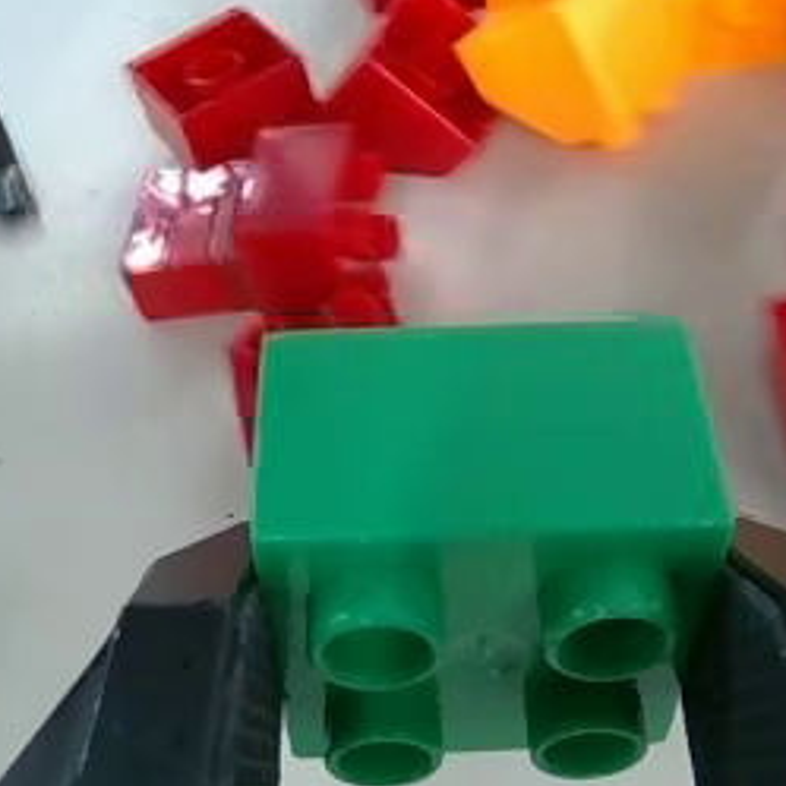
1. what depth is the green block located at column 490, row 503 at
8.5 centimeters
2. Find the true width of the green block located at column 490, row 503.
3.2 centimeters
